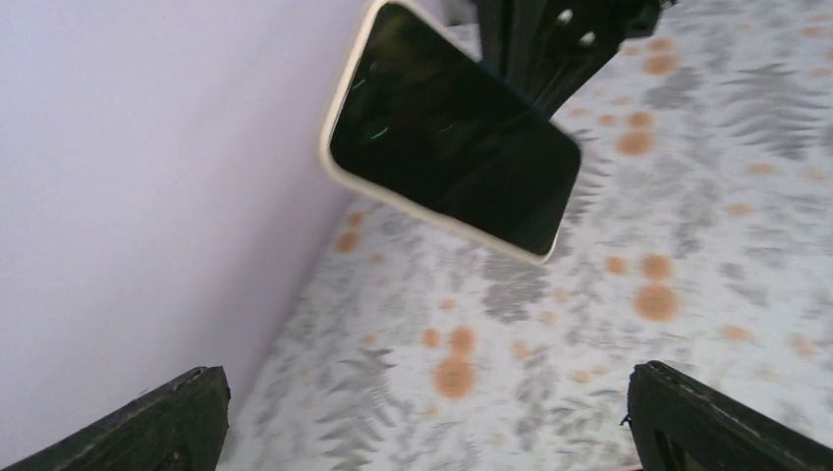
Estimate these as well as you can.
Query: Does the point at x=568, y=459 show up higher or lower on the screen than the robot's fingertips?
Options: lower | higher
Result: lower
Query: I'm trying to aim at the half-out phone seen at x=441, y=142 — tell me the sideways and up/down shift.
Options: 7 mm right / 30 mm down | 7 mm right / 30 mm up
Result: 7 mm right / 30 mm up
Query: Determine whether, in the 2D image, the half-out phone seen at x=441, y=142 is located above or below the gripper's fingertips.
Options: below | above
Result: above
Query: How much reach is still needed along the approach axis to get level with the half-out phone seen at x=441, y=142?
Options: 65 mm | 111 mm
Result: 111 mm
